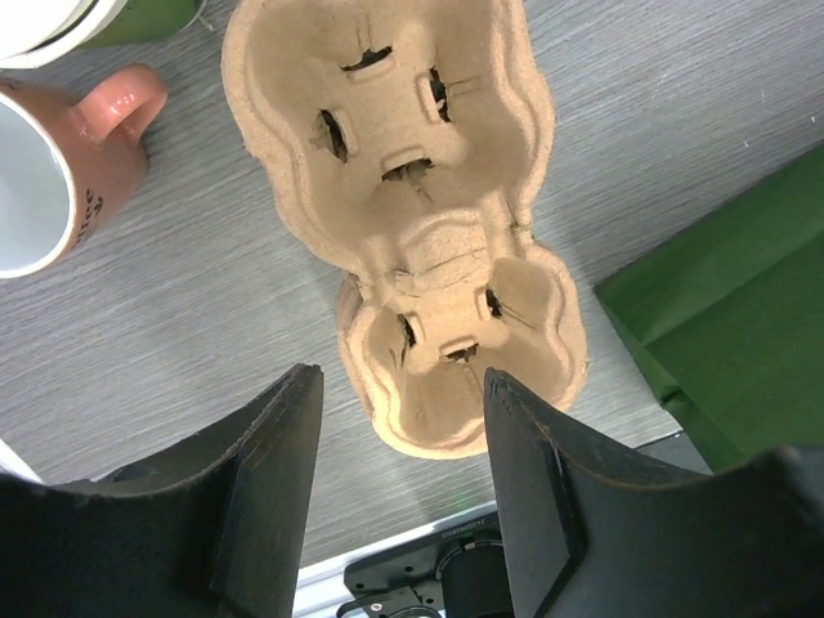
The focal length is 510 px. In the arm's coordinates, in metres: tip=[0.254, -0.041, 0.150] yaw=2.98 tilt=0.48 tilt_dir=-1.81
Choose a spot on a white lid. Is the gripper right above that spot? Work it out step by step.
White lid: pixel (30, 22)
Where the gripper would land: (397, 300)
Error right in the image ≈ -0.091 m
Error up in the image ≈ 0.093 m
Image right, in the arm's axes = (cos(yaw), sin(yaw)) = (cos(2.98), sin(2.98)) = (-0.987, 0.161)
Image up, in the arm's axes = (-sin(yaw), cos(yaw)) = (-0.161, -0.987)
Move = error right * image right + error up * image up = -0.091 * (-0.987, 0.161) + 0.093 * (-0.161, -0.987) = (0.075, -0.106) m
Target = tip + move = (0.254, -0.041) + (0.075, -0.106) = (0.329, -0.147) m
Distance to move = sqrt(0.075^2 + (-0.106)^2) = 0.130 m
Lined up (within 0.02 m)? 0.130 >= 0.02, so no
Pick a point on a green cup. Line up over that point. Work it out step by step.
Green cup: pixel (144, 19)
Where the gripper would land: (397, 300)
Error right in the image ≈ -0.085 m
Error up in the image ≈ 0.100 m
Image right, in the arm's axes = (cos(yaw), sin(yaw)) = (cos(2.98), sin(2.98)) = (-0.987, 0.161)
Image up, in the arm's axes = (-sin(yaw), cos(yaw)) = (-0.161, -0.987)
Move = error right * image right + error up * image up = -0.085 * (-0.987, 0.161) + 0.100 * (-0.161, -0.987) = (0.068, -0.112) m
Target = tip + move = (0.254, -0.041) + (0.068, -0.112) = (0.322, -0.153) m
Distance to move = sqrt(0.068^2 + (-0.112)^2) = 0.131 m
Lined up already (within 0.02 m)? 0.131 >= 0.02, so no
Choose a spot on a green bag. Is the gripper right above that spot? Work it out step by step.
Green bag: pixel (711, 303)
Where the gripper would land: (397, 300)
Error right in the image ≈ 0.171 m
Error up in the image ≈ -0.025 m
Image right, in the arm's axes = (cos(yaw), sin(yaw)) = (cos(2.98), sin(2.98)) = (-0.987, 0.161)
Image up, in the arm's axes = (-sin(yaw), cos(yaw)) = (-0.161, -0.987)
Move = error right * image right + error up * image up = 0.171 * (-0.987, 0.161) + (-0.025) * (-0.161, -0.987) = (-0.165, 0.052) m
Target = tip + move = (0.254, -0.041) + (-0.165, 0.052) = (0.089, 0.011) m
Distance to move = sqrt((-0.165)^2 + 0.052^2) = 0.173 m
Lined up (within 0.02 m)? 0.173 >= 0.02, so no
